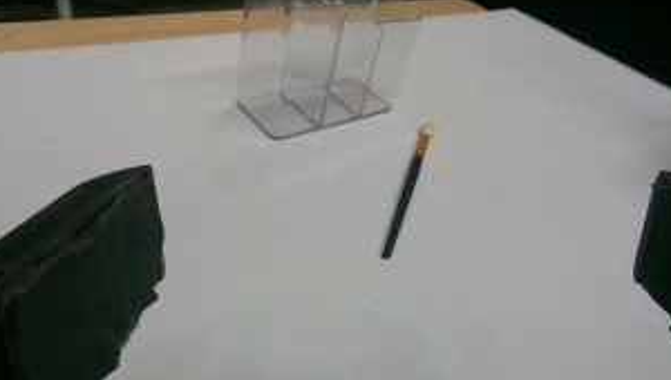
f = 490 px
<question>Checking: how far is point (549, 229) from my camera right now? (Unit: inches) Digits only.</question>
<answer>13.6</answer>
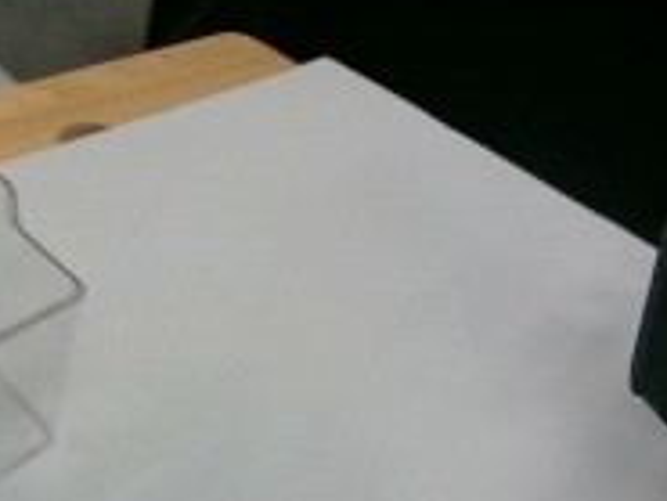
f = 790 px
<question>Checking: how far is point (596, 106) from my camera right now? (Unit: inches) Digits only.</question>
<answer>46.2</answer>
